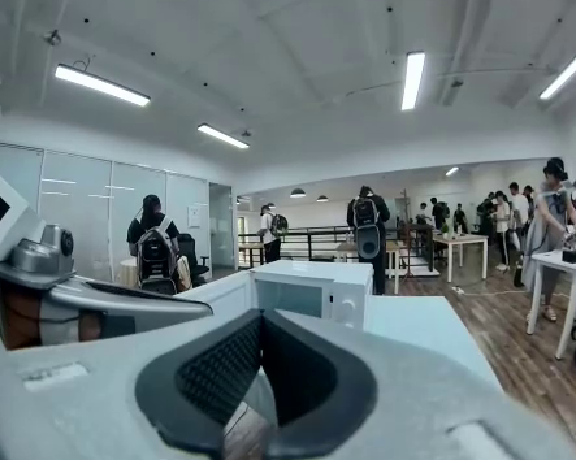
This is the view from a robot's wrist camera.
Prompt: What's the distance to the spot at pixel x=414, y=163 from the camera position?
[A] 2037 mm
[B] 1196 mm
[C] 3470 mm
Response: C

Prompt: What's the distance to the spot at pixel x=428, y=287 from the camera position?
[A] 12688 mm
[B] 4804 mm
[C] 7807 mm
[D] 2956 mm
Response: D

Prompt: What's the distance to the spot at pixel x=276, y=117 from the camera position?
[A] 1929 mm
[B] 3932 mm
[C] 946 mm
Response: B

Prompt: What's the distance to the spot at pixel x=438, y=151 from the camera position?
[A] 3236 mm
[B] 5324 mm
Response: A

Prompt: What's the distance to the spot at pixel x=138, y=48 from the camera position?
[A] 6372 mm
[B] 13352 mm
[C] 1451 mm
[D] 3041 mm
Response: C

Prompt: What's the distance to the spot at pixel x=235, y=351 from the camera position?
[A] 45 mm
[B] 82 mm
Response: B

